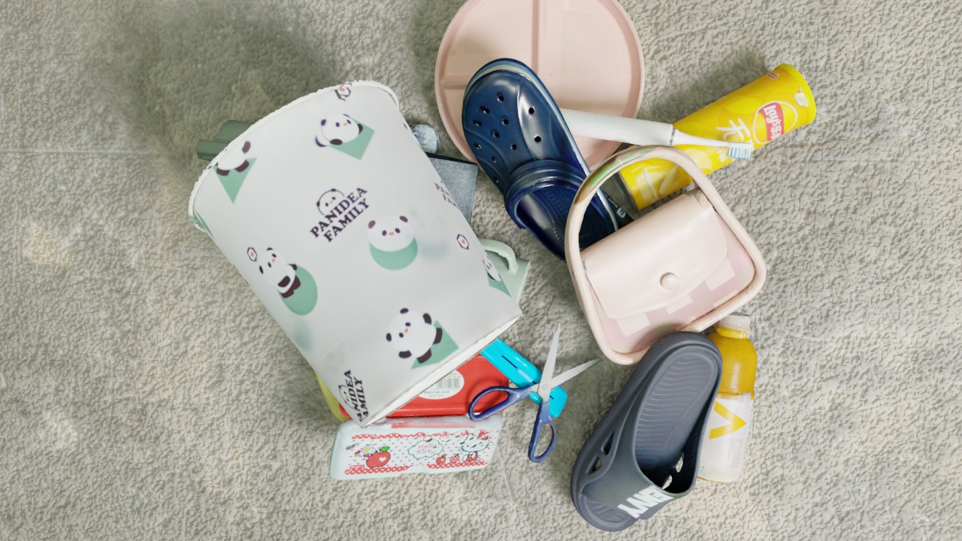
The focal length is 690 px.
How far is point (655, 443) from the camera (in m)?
0.70
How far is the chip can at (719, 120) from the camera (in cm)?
75.4
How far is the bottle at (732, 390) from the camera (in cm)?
77.8
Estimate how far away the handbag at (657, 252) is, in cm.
70.7
